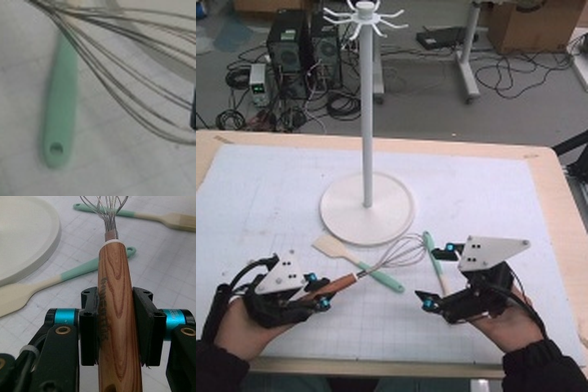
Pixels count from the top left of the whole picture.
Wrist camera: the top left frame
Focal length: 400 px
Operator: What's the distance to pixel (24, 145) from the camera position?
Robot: Somewhere near 23 cm.
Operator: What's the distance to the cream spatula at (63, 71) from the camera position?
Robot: Somewhere near 26 cm.
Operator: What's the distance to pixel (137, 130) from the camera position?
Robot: Somewhere near 25 cm.
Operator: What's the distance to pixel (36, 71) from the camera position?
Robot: Somewhere near 26 cm.
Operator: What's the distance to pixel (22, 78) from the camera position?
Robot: Somewhere near 26 cm.
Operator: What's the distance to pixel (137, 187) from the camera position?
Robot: Somewhere near 23 cm.
